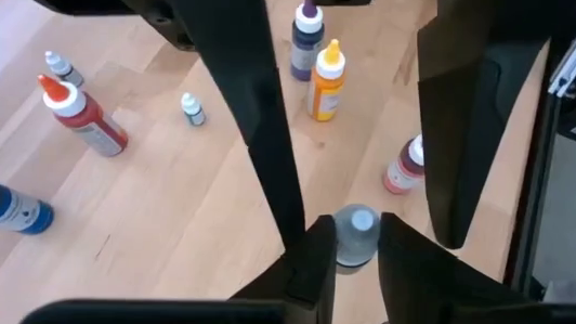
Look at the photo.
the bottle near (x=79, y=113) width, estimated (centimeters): 3.2
